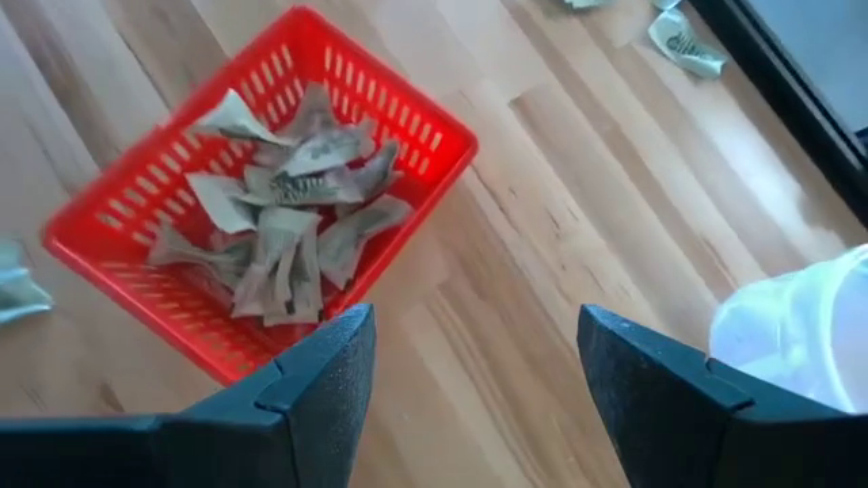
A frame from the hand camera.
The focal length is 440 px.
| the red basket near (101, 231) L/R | left |
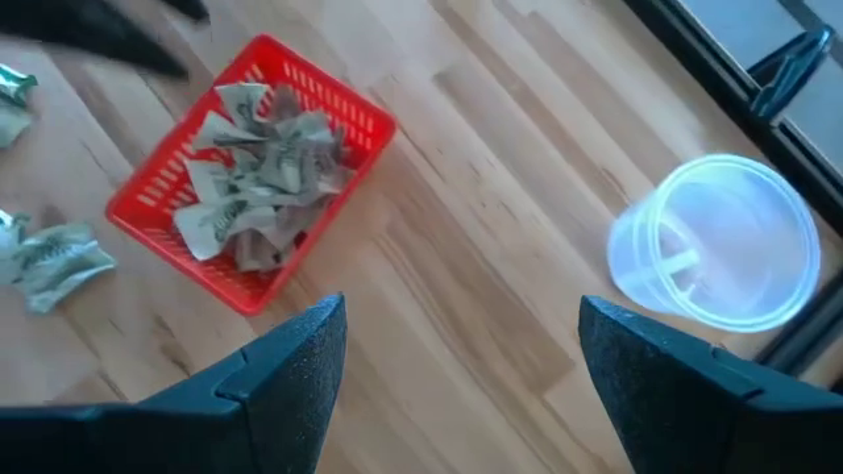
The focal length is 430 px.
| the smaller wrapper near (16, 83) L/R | left |
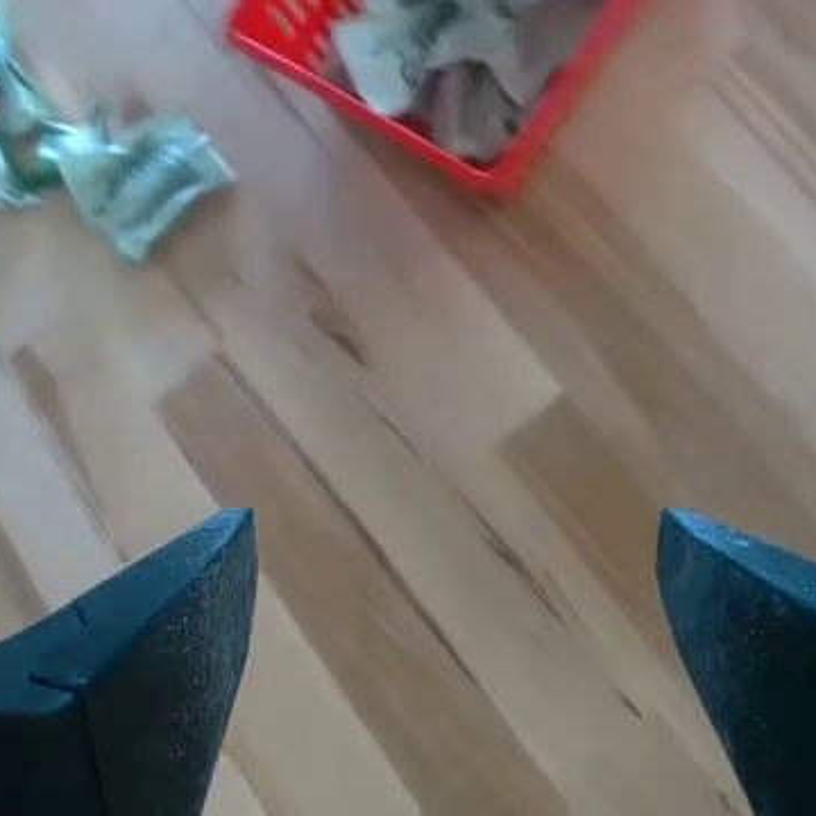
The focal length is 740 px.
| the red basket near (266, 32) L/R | left |
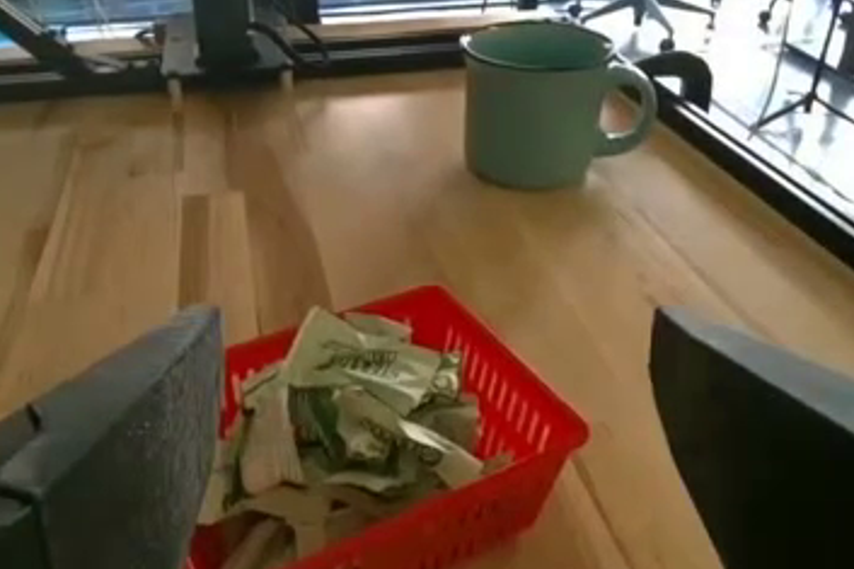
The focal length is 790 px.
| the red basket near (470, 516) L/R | right |
